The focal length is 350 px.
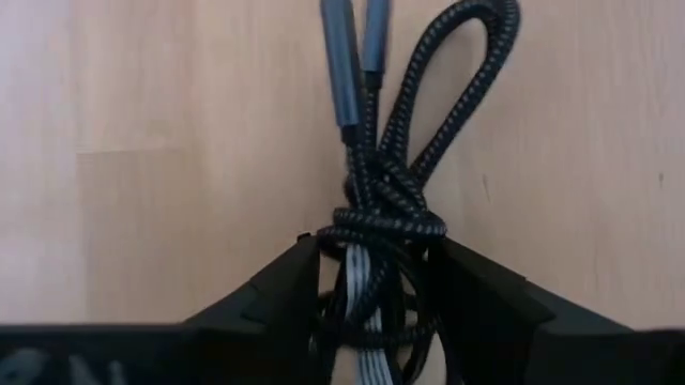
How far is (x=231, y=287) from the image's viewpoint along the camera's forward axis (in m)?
0.127

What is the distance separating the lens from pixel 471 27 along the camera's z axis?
0.420 feet

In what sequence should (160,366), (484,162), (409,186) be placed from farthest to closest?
1. (484,162)
2. (409,186)
3. (160,366)

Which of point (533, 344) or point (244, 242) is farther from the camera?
point (244, 242)

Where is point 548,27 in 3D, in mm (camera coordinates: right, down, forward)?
(78, -61, 128)

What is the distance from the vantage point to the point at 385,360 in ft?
0.317

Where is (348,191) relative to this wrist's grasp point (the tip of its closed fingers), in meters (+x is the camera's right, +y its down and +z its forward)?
(-0.008, -0.018, 0.001)

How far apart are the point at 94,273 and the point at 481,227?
146 millimetres

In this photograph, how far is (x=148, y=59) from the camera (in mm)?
129

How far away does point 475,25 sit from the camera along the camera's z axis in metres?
0.128

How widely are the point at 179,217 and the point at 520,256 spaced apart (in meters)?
0.128

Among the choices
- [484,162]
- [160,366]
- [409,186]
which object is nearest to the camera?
[160,366]

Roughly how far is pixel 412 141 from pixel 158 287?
0.109 metres

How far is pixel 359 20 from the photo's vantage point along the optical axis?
0.128m

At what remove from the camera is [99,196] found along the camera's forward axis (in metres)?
0.129

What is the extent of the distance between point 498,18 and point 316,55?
0.208 feet

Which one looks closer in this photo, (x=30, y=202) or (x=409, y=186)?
(x=409, y=186)

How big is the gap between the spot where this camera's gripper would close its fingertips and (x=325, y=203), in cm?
2.8

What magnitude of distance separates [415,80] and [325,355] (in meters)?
0.090

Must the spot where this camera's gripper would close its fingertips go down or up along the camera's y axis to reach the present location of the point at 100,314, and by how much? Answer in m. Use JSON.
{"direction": "down", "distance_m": 0.029}

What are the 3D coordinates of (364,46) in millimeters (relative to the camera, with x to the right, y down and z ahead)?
(8, -50, 119)

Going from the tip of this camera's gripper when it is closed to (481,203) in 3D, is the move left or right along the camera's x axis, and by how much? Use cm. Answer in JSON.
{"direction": "right", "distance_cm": 4.1}

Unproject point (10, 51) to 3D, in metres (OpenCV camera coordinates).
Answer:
(-0.127, -0.053, 0.130)

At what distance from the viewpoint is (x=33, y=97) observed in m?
0.130

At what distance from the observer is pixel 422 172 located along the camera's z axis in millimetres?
114

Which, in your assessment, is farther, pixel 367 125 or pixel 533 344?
pixel 367 125

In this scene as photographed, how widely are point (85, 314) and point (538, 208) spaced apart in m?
0.175
